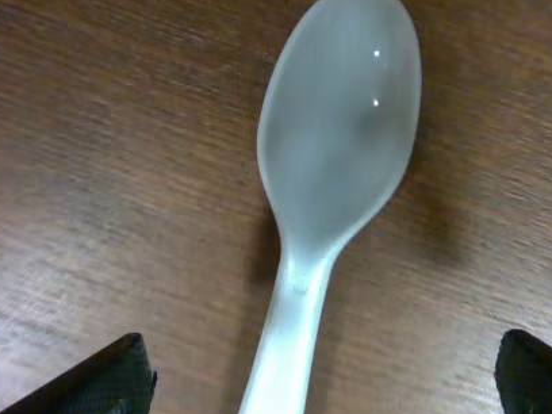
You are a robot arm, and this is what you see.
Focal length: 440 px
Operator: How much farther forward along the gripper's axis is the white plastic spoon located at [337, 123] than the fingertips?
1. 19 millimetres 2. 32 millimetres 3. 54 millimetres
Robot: 1
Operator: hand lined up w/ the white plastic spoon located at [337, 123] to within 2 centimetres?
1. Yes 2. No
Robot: 2
